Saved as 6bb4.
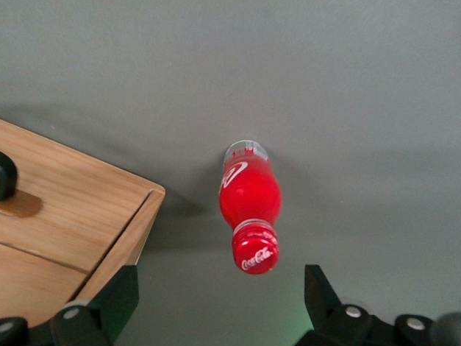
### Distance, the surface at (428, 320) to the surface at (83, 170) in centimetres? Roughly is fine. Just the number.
30

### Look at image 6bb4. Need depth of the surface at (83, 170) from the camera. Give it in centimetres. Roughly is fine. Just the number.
29

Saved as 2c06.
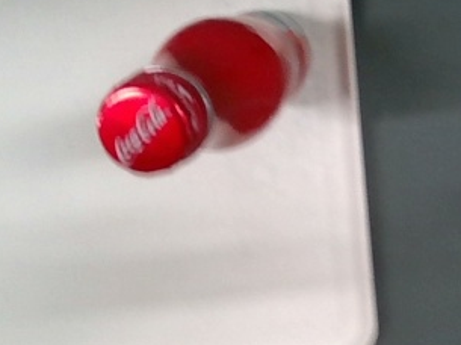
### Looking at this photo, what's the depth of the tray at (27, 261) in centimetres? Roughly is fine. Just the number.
40

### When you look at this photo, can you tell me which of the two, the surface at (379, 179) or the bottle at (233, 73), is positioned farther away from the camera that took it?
surface at (379, 179)

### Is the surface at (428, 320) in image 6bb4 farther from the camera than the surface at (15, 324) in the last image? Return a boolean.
False

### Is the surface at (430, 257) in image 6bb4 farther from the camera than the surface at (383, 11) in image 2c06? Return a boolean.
True

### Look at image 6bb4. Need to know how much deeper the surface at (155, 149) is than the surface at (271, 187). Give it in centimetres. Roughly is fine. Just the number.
11

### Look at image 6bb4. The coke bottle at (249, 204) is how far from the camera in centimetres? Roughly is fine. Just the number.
21

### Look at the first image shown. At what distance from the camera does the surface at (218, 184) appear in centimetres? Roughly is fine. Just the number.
35

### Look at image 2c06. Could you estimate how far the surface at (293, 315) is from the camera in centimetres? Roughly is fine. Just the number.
37

